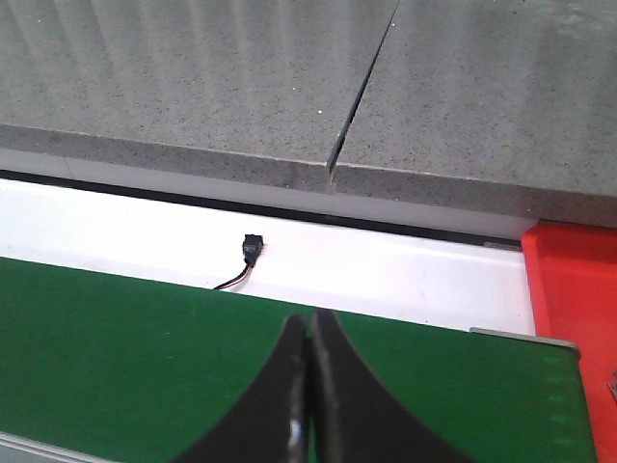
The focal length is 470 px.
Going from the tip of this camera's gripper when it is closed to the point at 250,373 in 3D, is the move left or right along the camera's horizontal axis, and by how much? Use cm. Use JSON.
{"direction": "left", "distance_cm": 4.3}

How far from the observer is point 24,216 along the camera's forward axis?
0.607 metres

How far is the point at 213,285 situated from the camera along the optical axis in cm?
50.6

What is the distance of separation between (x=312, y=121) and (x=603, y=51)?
0.452 meters

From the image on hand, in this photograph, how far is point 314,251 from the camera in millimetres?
537

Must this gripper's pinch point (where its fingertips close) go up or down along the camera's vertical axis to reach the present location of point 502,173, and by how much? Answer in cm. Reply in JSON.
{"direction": "up", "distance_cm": 7.9}

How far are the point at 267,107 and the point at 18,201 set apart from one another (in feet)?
1.156

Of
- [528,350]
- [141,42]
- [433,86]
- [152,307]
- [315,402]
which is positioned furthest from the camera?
[141,42]

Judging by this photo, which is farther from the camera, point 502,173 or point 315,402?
point 502,173

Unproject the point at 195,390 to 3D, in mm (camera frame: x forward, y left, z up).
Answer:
(340, 79, -121)

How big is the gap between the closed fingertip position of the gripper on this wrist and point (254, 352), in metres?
0.257

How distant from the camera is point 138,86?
0.657 m

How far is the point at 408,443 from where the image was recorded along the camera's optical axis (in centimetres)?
6.3

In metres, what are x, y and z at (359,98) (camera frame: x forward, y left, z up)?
(0.612, -0.069, 0.157)

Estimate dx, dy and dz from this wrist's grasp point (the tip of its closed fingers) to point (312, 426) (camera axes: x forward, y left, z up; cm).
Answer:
(-1.6, 0.1, -1.1)

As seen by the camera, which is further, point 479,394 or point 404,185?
point 404,185

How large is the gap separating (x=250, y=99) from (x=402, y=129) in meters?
0.203

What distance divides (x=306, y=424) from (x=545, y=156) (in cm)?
49.3

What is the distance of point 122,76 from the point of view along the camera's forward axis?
683 mm

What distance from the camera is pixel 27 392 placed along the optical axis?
0.345 meters

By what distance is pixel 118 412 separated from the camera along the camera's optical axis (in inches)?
13.02

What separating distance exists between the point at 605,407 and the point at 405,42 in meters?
0.556

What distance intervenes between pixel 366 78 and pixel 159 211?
12.97 inches

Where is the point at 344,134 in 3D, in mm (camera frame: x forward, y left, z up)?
(548, -45, 99)

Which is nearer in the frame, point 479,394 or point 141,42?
point 479,394

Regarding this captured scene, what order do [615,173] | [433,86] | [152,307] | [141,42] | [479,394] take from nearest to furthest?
1. [479,394]
2. [152,307]
3. [615,173]
4. [433,86]
5. [141,42]

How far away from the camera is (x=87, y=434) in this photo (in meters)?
0.320
